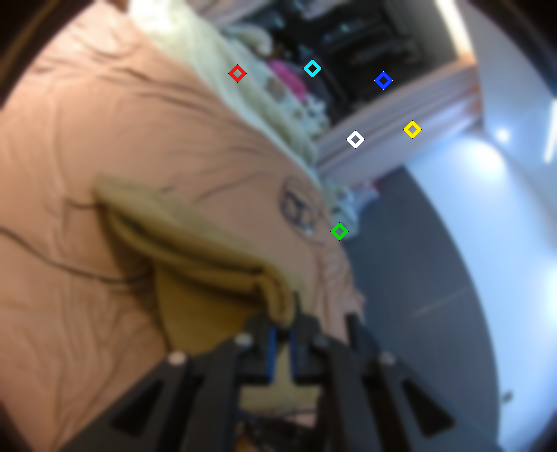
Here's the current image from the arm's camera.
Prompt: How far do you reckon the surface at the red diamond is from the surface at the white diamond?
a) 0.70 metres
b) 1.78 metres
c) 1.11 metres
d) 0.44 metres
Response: c

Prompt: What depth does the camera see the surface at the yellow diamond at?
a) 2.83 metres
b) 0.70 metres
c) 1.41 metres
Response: c

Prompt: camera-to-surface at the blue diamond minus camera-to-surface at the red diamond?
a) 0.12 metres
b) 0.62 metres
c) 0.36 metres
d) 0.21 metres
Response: b

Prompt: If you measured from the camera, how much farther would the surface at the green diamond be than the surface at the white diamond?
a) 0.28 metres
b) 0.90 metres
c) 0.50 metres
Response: a

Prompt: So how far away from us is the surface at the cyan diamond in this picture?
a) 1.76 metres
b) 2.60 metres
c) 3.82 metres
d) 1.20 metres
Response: a

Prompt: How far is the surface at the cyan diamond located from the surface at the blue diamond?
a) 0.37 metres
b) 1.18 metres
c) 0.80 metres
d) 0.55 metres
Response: c

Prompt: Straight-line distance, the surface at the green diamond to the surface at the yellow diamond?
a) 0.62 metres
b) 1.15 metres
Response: b

